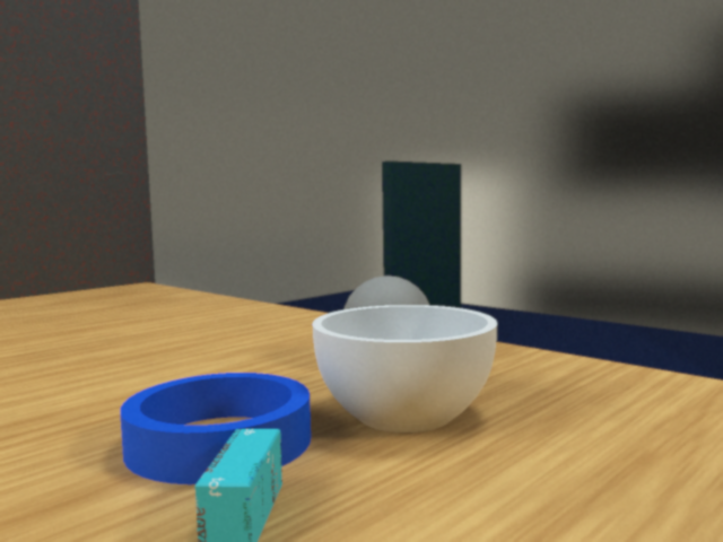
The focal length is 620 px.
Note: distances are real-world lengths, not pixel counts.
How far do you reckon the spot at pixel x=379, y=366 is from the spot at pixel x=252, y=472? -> Approx. 9.6 centimetres.
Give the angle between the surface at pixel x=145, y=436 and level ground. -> Approx. 90 degrees.
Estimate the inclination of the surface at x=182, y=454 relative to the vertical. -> Approx. 0 degrees.
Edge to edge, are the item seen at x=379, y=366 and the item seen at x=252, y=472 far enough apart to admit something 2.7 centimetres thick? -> Yes.
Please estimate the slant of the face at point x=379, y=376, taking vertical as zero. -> Approx. 10 degrees.
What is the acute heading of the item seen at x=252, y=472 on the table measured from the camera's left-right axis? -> Approx. 86 degrees.
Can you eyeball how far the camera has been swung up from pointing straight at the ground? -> Approx. 83 degrees.
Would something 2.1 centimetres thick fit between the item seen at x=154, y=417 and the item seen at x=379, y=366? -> No.
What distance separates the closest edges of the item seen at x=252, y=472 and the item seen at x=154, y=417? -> Approx. 0.5 centimetres.
